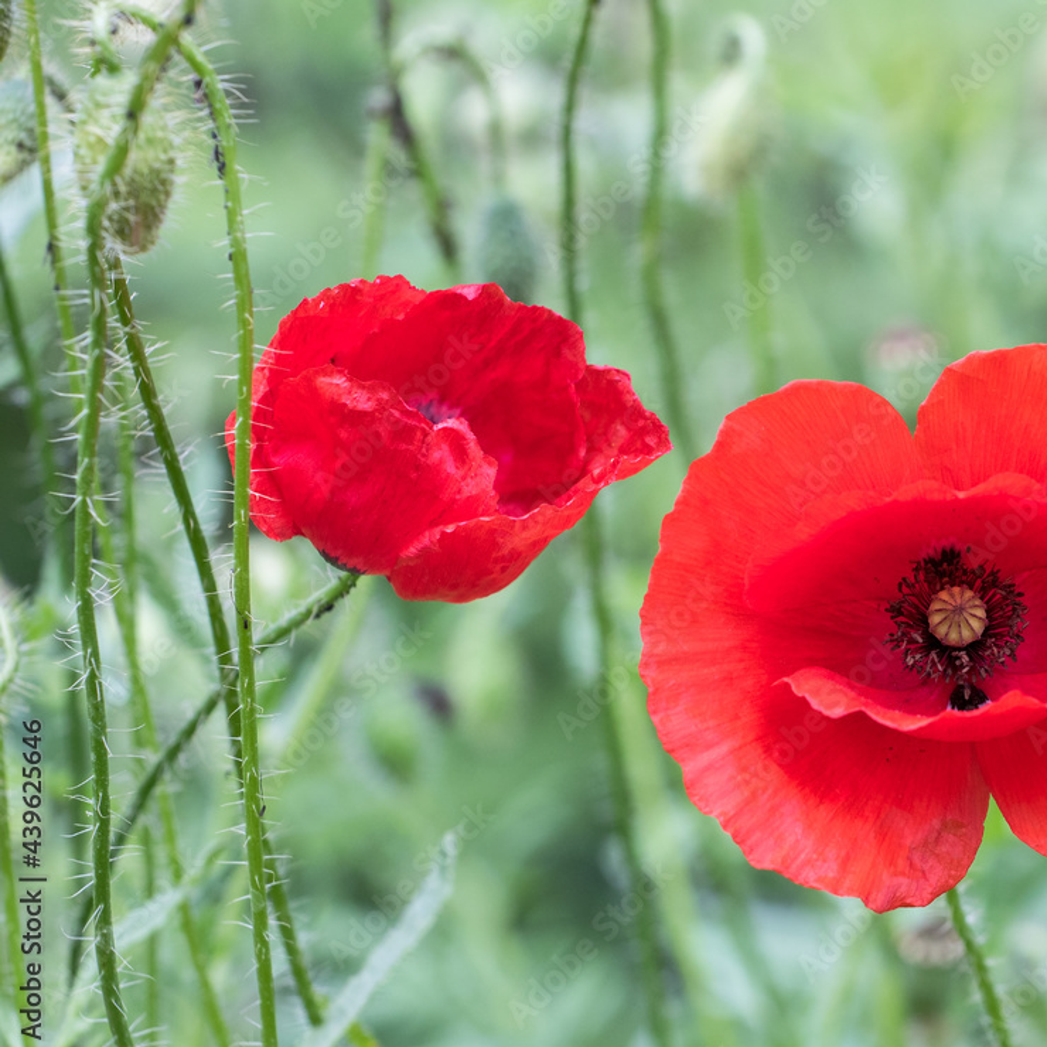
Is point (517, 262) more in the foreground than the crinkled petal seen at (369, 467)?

Nope

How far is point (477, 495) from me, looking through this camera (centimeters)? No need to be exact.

Around 25 cm.

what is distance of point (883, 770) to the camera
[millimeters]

The depth is 246 mm.

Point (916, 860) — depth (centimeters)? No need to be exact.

Its depth is about 24 cm.

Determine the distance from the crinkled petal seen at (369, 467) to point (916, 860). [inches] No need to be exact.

Straight line: 3 in.

